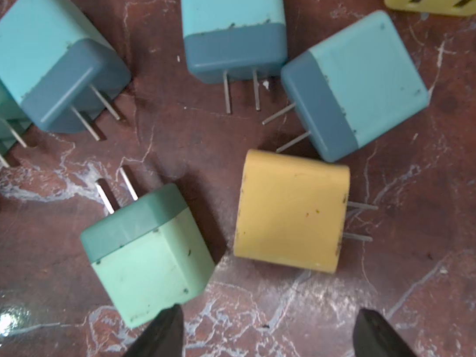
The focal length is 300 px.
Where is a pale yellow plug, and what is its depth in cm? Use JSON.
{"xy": [295, 192], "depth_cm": 11.7}
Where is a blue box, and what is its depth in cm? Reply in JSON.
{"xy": [47, 51], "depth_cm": 12.2}
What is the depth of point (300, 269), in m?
0.144
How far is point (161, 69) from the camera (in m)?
0.145
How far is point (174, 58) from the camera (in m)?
0.144
